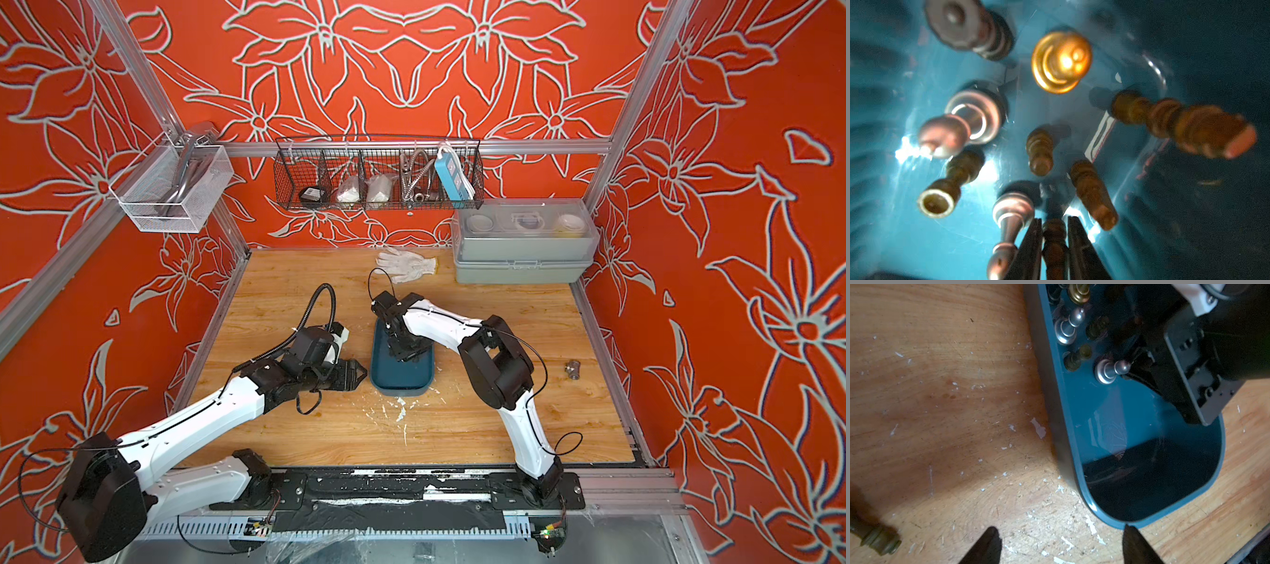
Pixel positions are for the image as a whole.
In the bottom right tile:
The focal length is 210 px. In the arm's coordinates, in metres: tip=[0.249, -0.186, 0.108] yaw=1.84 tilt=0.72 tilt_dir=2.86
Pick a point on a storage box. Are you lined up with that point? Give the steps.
Storage box: pixel (1111, 419)
Where the gripper would land if lowered straight down: (1014, 494)
Error right in the image ≈ 0.103 m
Error up in the image ≈ 0.065 m
Image right, in the arm's axes = (cos(yaw), sin(yaw)) = (cos(1.84), sin(1.84)) = (-0.266, 0.964)
Image up, in the arm's axes = (-sin(yaw), cos(yaw)) = (-0.964, -0.266)
Move = error right × image right + error up × image up = 0.103 × (-0.266, 0.964) + 0.065 × (-0.964, -0.266) = (-0.090, 0.082) m
Target = tip + move = (0.249, -0.186) + (-0.090, 0.082) = (0.159, -0.104) m
Length of the move = √((-0.090)² + 0.082²) = 0.122 m
Lined up (within 0.02 m)? 0.122 ≥ 0.02, so no
